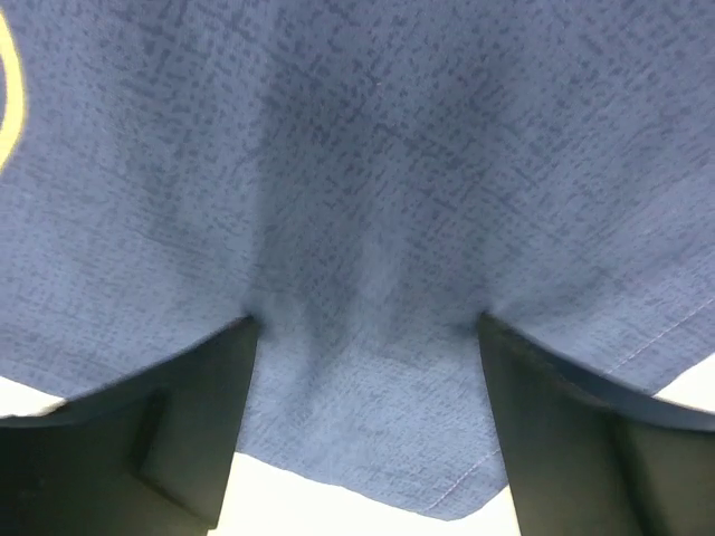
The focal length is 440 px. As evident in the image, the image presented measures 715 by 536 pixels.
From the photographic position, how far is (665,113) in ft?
0.335

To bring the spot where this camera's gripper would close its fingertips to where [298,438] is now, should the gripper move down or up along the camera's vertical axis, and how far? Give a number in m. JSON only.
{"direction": "down", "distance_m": 0.048}

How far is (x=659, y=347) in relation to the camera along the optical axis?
0.470ft

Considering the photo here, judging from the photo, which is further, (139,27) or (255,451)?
(255,451)

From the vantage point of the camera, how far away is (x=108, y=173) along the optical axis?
0.111 meters

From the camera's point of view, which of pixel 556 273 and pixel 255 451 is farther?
pixel 255 451

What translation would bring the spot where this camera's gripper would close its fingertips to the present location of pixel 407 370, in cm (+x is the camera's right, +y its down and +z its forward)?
(1.4, 1.6, 0.2)

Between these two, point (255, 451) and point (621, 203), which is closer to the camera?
point (621, 203)

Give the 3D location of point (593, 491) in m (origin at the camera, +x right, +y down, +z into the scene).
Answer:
(0.037, 0.036, 0.069)

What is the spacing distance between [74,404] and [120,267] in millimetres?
61

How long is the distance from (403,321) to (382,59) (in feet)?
0.249

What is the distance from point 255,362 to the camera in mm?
146

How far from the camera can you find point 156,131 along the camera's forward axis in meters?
0.105

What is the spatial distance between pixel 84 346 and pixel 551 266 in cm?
15.3

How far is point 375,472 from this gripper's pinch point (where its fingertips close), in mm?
78

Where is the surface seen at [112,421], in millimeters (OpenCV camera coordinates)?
(-38, 23, 65)

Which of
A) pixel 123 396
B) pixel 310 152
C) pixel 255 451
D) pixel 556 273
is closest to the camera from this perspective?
pixel 123 396

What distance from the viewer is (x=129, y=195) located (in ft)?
0.375

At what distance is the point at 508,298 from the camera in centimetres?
13.3

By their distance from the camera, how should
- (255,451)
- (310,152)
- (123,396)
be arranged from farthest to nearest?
(255,451), (310,152), (123,396)

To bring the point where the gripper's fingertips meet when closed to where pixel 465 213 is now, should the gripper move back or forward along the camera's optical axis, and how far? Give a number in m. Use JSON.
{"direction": "back", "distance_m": 0.033}

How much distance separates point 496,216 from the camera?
0.117 metres

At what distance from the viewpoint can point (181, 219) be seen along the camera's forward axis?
0.118m

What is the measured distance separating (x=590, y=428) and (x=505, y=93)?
0.072 meters

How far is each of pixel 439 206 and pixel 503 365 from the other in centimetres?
4.5

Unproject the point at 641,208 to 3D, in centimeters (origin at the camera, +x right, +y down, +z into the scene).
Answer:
(7.5, -1.6, 11.6)
